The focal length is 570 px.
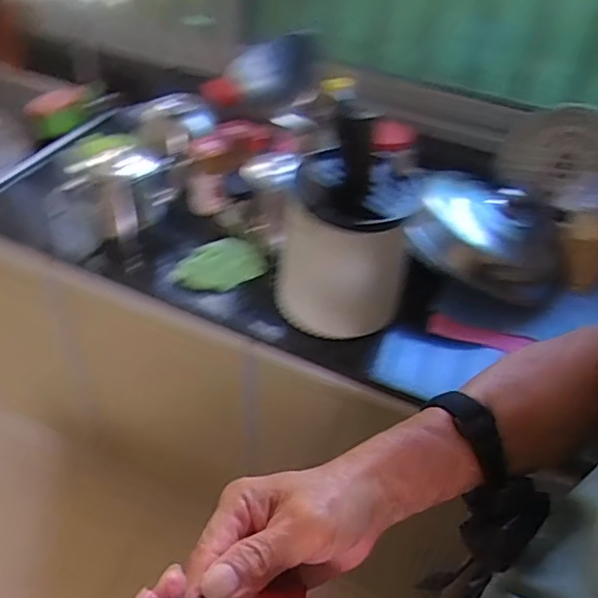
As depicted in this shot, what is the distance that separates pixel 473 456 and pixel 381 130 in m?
0.730

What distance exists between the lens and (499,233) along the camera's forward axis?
0.890 meters

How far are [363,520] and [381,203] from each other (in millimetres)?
487

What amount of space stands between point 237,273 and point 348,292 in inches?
7.98

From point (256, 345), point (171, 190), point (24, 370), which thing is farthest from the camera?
point (24, 370)

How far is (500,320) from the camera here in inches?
33.68

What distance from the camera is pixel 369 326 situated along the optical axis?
845mm

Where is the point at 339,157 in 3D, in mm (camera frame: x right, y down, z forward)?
(55, -193, 779)

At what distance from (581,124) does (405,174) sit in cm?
42.2

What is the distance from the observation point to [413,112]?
3.461 feet

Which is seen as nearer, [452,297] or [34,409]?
[452,297]

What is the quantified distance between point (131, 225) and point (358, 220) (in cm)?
41.1

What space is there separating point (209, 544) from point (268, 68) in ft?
1.815

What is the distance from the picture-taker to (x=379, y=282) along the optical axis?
31.70 inches

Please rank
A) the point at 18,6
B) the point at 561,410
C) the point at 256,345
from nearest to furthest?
the point at 561,410
the point at 256,345
the point at 18,6

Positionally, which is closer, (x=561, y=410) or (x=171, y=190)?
(x=561, y=410)

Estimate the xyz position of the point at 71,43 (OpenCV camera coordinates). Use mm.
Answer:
(-495, -555, 1238)

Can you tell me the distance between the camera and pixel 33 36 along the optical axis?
1286mm

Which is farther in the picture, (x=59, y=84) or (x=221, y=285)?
(x=59, y=84)

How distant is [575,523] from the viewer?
0.364 m

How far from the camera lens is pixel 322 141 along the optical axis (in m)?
0.905

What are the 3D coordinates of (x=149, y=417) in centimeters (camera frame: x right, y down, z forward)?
(-28.7, 22.7, 109.2)

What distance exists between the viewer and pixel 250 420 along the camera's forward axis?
0.961 metres
